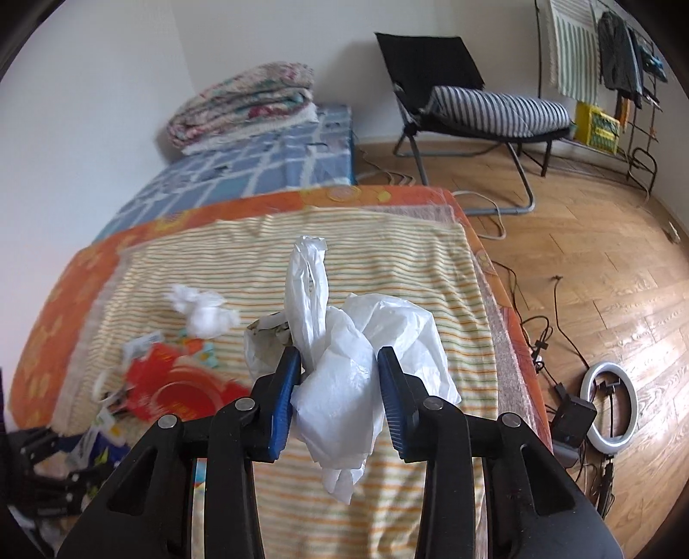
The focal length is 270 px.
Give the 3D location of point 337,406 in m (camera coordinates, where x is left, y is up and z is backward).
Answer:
(0.000, -0.047, -0.095)

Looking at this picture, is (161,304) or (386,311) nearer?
(386,311)

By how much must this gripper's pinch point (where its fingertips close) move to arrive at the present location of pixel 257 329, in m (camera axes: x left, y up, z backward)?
(0.051, 0.010, -0.025)

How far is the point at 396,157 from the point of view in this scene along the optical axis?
132.9 centimetres

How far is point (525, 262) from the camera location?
69.9cm

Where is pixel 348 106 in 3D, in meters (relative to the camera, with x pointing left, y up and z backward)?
(-0.053, 1.000, -1.234)

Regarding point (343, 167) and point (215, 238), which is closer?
point (215, 238)

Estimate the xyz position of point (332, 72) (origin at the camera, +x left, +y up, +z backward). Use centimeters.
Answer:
(3.8, 126.9, -120.0)

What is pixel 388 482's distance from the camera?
158mm

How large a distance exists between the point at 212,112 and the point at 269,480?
52.79 inches

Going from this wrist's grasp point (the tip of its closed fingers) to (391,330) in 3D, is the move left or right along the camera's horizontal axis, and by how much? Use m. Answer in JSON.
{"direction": "right", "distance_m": 0.025}

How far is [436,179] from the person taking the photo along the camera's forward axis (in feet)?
3.640

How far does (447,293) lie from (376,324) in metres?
0.179

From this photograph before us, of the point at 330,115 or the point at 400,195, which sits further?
the point at 330,115

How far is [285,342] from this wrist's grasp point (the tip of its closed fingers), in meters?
0.034

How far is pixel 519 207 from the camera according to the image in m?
0.897

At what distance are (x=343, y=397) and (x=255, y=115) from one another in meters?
1.264

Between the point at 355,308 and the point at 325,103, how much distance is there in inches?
65.18

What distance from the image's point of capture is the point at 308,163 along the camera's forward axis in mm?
643

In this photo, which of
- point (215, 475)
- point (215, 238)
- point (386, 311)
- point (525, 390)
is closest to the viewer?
point (215, 475)

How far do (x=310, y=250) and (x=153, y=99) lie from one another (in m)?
1.572

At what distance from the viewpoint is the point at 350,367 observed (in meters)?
0.103

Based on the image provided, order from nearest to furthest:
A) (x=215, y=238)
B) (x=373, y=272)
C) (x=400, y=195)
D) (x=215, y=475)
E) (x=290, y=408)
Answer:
(x=215, y=475) < (x=290, y=408) < (x=373, y=272) < (x=215, y=238) < (x=400, y=195)

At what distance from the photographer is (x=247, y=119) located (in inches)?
38.96

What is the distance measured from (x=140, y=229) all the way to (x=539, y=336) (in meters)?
1.073

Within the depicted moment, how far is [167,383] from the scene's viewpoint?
0.195 meters

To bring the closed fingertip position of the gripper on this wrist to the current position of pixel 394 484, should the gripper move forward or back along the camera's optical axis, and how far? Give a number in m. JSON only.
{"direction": "forward", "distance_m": 0.028}
